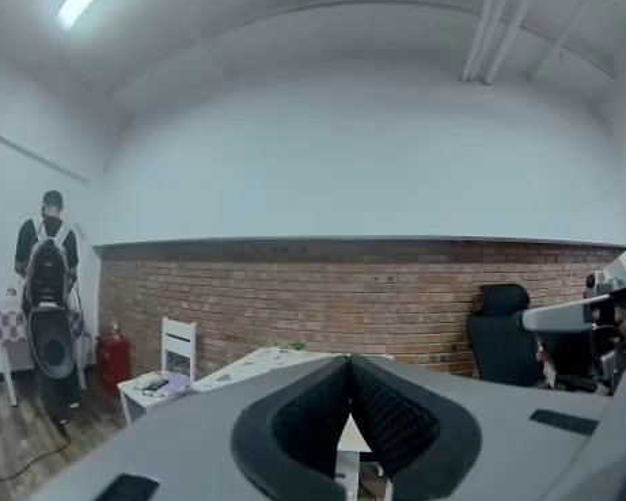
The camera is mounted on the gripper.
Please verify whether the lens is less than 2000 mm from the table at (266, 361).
yep

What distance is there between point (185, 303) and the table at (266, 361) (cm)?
87.4 cm

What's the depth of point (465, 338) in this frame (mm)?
928 mm

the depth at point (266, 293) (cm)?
127.8 cm

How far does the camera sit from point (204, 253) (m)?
1.461 m

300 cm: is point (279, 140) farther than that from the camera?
nope

